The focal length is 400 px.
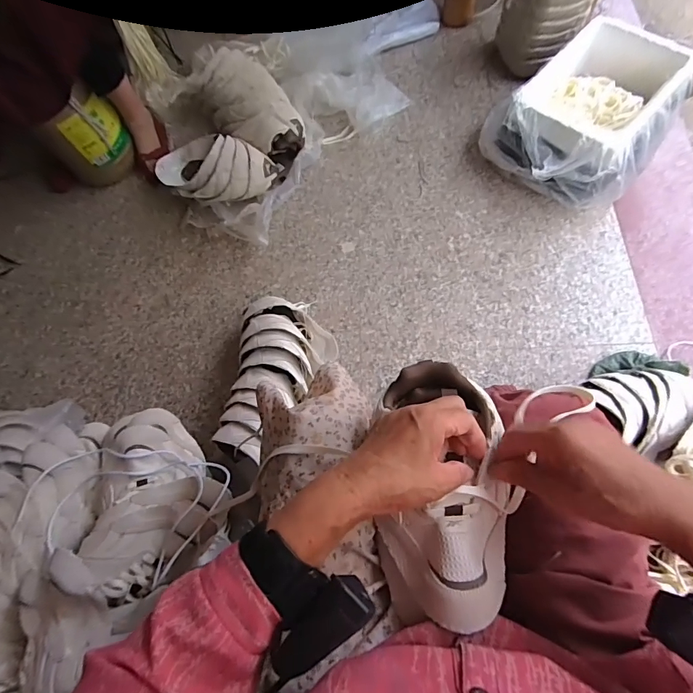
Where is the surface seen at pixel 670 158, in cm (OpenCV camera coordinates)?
(78.8, -45.7, 98.2)

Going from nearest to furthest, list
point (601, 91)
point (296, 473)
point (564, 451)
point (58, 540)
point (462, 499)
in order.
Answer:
point (564, 451) < point (462, 499) < point (296, 473) < point (58, 540) < point (601, 91)

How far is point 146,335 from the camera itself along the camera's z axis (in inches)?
36.86

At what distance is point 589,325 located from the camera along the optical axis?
85.2 cm

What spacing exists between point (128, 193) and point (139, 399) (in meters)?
0.599

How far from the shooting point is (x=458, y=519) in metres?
0.343

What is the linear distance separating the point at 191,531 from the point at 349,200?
2.701 feet

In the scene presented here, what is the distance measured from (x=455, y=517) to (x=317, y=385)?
239 mm

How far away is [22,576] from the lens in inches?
21.31

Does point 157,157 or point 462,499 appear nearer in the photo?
point 462,499

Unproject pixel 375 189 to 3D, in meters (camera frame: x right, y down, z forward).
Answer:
(0.074, -0.406, 1.040)

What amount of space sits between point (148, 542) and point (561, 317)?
2.812ft

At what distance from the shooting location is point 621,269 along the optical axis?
2.919ft

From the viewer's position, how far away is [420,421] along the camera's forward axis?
30.4 cm

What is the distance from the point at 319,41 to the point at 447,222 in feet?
2.329

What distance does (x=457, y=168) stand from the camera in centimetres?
103.1

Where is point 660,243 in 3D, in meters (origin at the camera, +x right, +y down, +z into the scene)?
(0.703, -0.230, 0.902)

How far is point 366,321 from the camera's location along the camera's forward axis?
90.7cm

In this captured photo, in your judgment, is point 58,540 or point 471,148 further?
point 471,148

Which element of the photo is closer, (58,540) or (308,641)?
(308,641)

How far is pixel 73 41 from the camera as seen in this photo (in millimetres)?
799

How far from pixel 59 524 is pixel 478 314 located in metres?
0.836

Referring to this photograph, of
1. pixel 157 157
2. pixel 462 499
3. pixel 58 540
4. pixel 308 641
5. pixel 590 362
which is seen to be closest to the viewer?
pixel 308 641
